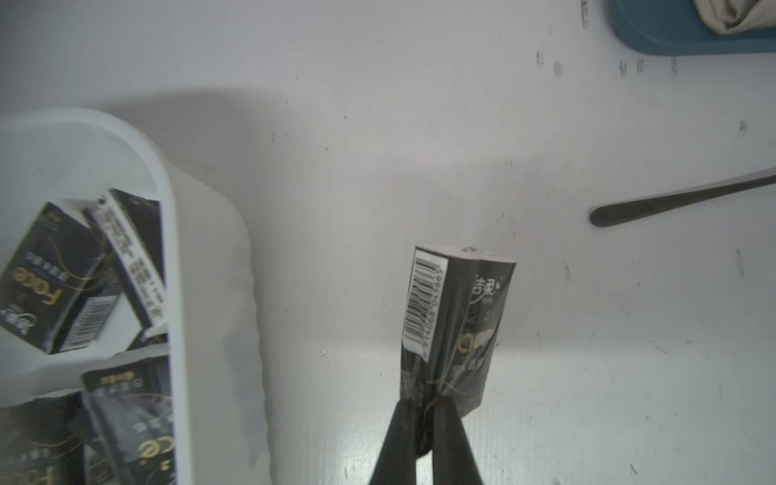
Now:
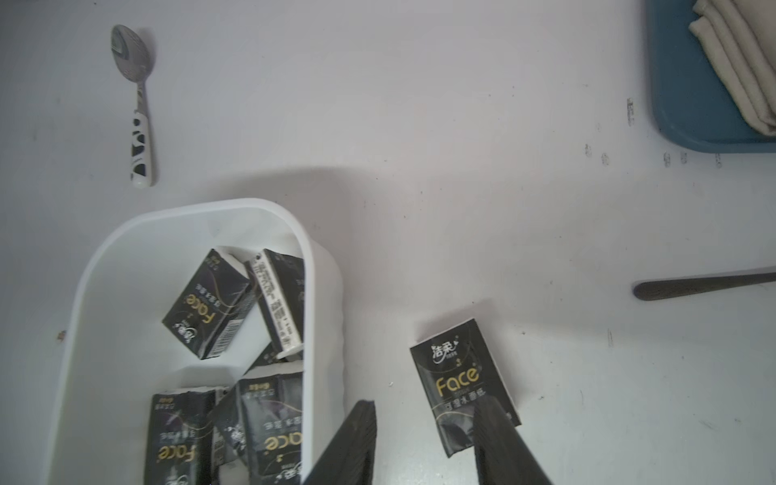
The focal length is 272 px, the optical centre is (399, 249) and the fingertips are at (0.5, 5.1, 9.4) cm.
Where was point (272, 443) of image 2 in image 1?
[150, 449]
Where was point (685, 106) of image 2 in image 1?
[643, 1]
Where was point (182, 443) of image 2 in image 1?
[32, 468]
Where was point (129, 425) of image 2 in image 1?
out of view
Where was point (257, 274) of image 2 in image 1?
[103, 225]
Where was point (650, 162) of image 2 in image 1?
[605, 70]
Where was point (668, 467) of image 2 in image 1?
[623, 397]
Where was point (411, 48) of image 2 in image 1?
out of view
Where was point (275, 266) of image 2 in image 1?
[130, 213]
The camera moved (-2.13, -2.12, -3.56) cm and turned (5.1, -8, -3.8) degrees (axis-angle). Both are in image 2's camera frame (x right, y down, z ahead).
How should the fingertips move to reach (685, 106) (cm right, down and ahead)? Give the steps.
Same point in image 1: (643, 1)
Lens distortion: small
Without the rotation = (643, 1) rotated by (-5.1, 8, 3.8) degrees = (715, 28)
Disparity in y = 28 − 106 = -78 px
Pixels from centre = 28 − 249 = -221 px
Depth = (focal length × move down − pixels from centre × move ahead) ÷ disparity = (272 × (-2.12) − (-221) × (-3.56)) ÷ (-78) = (-576.64 − 786.76) ÷ (-78) = -1363.4 ÷ (-78) = 17.5 cm
Right of the camera ≈ 18.4 cm
Down from the camera ≈ -8.6 cm
Offset = (right, down, depth) − fingertips = (18.4, -8.6, 17.5) − (0.5, 5.1, 9.4) = (17.9, -13.7, 8.1) cm
Is that point where the fingertips would close? no
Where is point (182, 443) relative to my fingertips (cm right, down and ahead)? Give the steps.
Same point in image 1: (32, 468)
Lens distortion: small
Without the rotation = (32, 468) rotated by (-5.1, 8, 3.8) degrees = (91, 448)
Disparity in x = 91 − 182 = -91 px
Pixels from centre = 91 − 399 = -308 px
Depth = (focal length × move right − pixels from centre × move ahead) ÷ disparity = (272 × (-2.13) − (-308) × (-3.56)) ÷ (-91) = (-579.36 − 1096.48) ÷ (-91) = -1675.84 ÷ (-91) = 18.4 cm
Right of the camera ≈ -14.8 cm
Down from the camera ≈ 12.2 cm
Offset = (right, down, depth) − fingertips = (-14.8, 12.2, 18.4) − (0.5, 5.1, 9.4) = (-15.3, 7.1, 9.0) cm
Is that point where the fingertips would close? no
